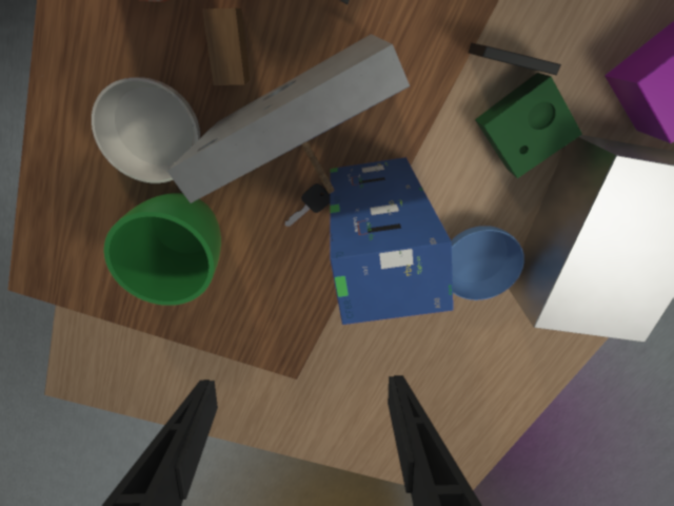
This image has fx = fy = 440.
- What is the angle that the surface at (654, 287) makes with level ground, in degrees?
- 0°.
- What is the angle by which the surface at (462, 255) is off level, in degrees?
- 0°.
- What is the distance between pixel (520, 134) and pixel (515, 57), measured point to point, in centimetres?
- 7.0 cm.
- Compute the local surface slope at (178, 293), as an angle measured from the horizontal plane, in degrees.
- 88°.
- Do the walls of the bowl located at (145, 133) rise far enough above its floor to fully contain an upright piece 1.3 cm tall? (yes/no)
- Yes.
